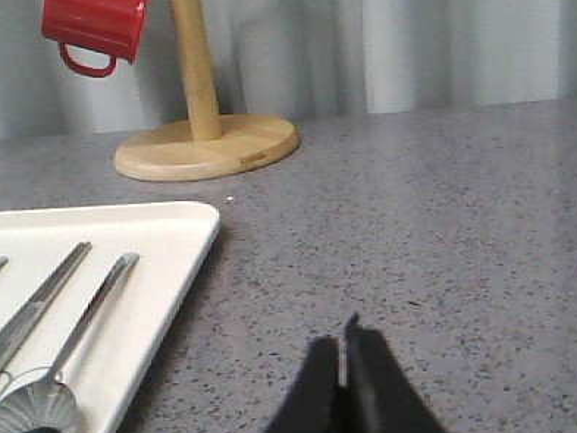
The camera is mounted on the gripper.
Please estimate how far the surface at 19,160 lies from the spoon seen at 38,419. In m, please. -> 0.409 m or so.
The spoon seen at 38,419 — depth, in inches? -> About 10.8 in.
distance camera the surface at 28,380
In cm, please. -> 32.0 cm from the camera.
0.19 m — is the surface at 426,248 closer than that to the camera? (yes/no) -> no
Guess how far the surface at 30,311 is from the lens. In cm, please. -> Approximately 36.7 cm.
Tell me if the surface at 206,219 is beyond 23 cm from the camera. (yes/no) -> yes
